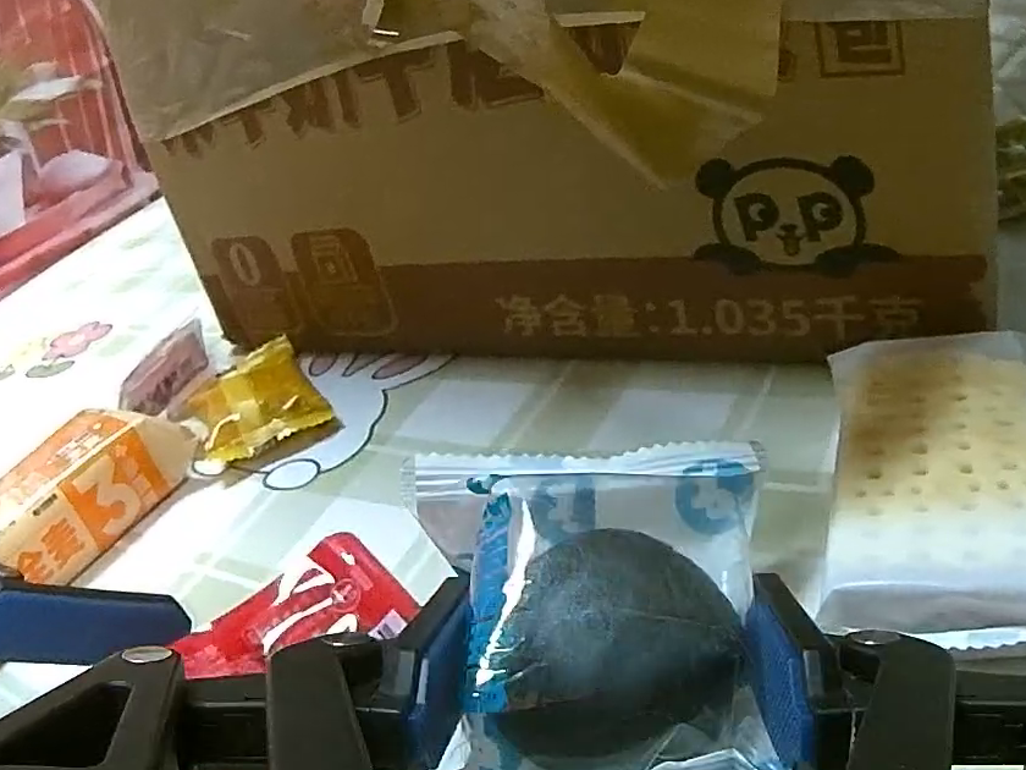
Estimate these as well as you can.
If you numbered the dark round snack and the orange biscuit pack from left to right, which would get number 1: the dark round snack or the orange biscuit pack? the orange biscuit pack
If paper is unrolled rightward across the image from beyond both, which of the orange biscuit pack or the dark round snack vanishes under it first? the orange biscuit pack
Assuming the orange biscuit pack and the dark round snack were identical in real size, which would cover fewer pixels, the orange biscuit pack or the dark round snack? the orange biscuit pack
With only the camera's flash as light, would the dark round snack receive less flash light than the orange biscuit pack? no
